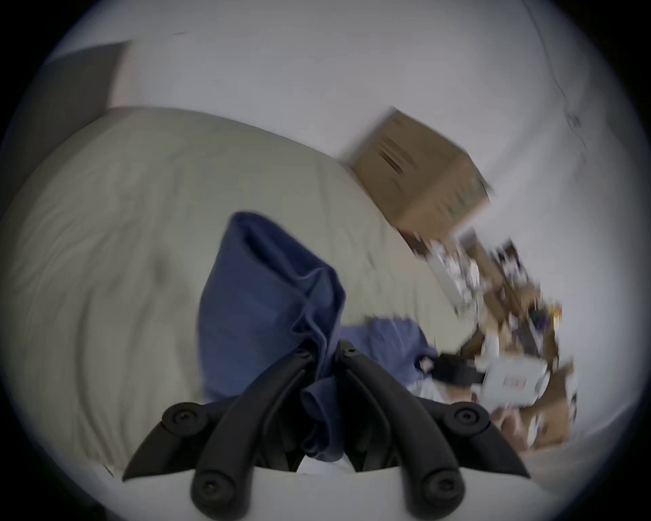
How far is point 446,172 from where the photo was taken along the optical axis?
2.093ft

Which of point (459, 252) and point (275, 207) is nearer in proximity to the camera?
point (275, 207)

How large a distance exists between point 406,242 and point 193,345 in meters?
0.88

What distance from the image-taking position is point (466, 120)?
0.96 meters

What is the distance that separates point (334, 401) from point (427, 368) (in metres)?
0.30

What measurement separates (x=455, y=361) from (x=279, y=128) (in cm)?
116.0

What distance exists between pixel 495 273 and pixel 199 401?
2013 mm

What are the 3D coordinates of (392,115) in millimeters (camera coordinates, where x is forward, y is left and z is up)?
(864, -388, 846)

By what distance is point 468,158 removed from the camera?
586 mm

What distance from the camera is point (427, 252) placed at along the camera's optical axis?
0.96 meters

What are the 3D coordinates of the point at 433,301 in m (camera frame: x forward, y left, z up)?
(0.650, -0.408, -0.152)

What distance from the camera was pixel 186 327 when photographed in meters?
0.21

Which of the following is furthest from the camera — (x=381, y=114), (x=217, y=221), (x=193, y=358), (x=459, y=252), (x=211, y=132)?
(x=459, y=252)

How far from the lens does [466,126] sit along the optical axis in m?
1.01

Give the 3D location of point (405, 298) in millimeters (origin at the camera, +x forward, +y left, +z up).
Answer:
(551, -243, -113)

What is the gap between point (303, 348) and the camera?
9.7 cm

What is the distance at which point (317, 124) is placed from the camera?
0.89 meters

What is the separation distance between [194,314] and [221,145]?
0.62m

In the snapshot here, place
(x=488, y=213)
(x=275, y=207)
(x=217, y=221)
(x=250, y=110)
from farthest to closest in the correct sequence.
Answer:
1. (x=488, y=213)
2. (x=250, y=110)
3. (x=275, y=207)
4. (x=217, y=221)

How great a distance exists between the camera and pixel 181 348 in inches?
7.70

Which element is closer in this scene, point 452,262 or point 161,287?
point 161,287

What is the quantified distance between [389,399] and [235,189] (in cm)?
52.7

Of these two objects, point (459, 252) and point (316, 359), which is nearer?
point (316, 359)
